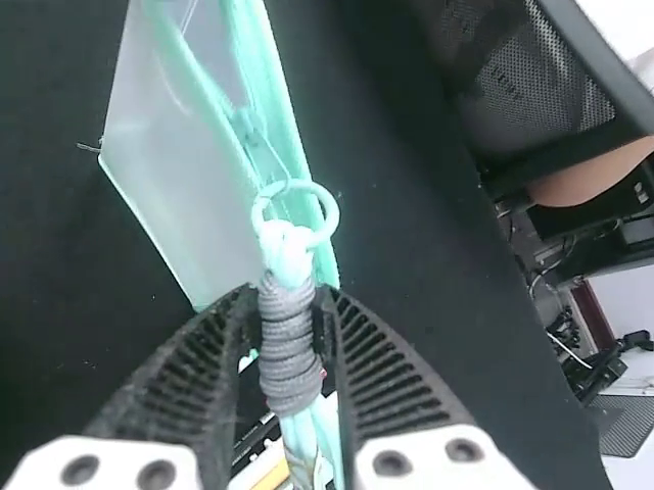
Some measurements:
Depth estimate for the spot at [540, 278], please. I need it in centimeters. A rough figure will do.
I'd estimate 145 cm.
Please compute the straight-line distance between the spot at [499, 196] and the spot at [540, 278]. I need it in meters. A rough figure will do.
Just about 0.92 m.
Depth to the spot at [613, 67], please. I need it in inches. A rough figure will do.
Its depth is about 17 in.
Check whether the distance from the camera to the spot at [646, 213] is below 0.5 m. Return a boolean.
False
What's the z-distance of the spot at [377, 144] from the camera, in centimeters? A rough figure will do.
Somewhere near 46 cm.
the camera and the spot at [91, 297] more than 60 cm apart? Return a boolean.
False
